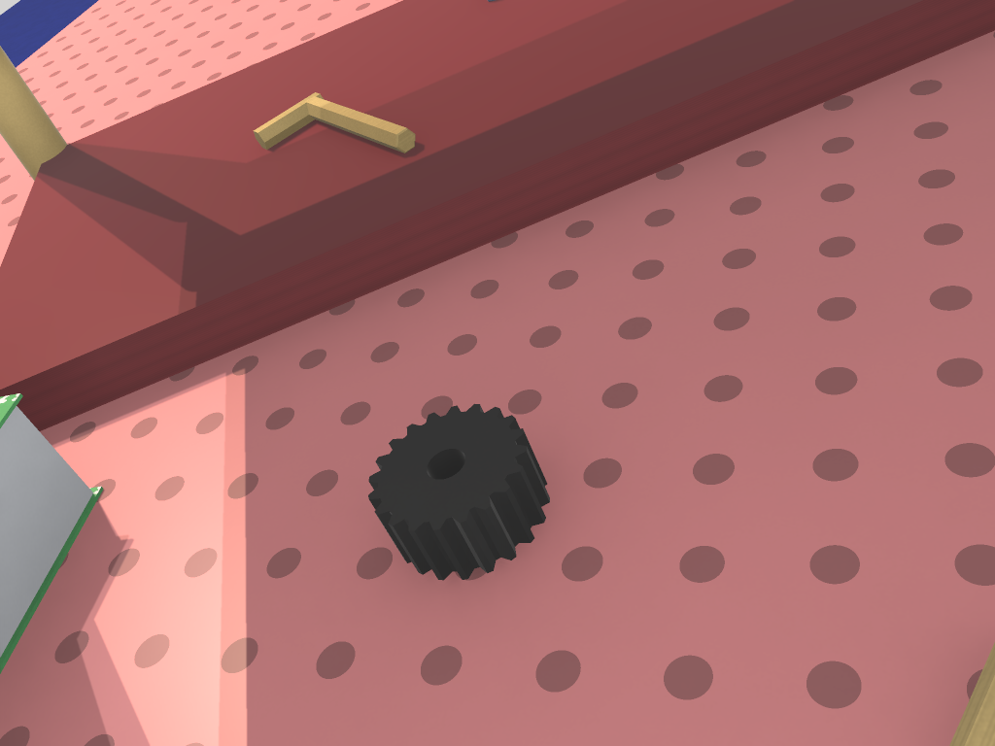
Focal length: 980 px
shallower of the hex key at (x=335, y=119) and the gear at (x=464, y=502)	the gear
the point at (x=982, y=273) depth	206 millimetres
lens-to-point at (x=200, y=559) distance	220 millimetres
distance camera to the point at (x=174, y=336)	277 millimetres
the point at (x=756, y=50) distance to camera	276 millimetres
measured depth of the point at (x=46, y=251)	340 millimetres
distance the hex key at (x=335, y=119) to the gear at (x=464, y=502)	187 millimetres
